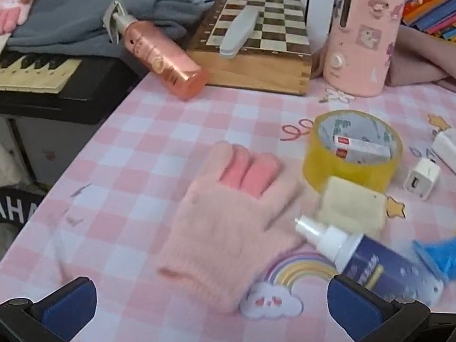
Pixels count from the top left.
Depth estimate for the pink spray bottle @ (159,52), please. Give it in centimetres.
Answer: 36.9 centimetres.
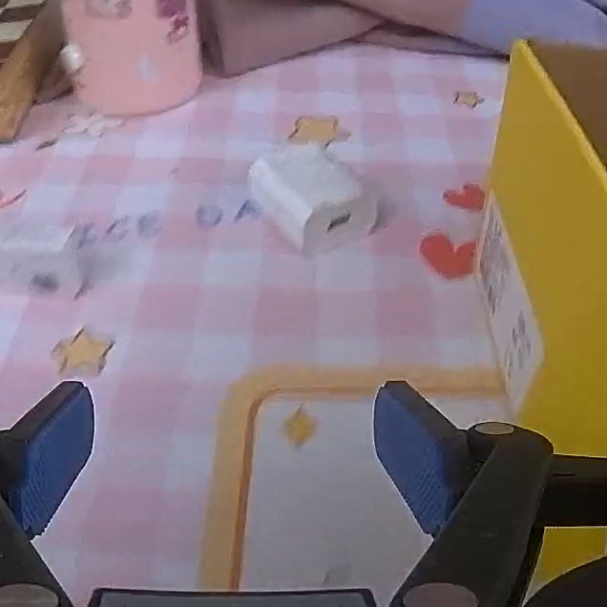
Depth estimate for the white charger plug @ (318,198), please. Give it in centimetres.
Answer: 32.3 centimetres.
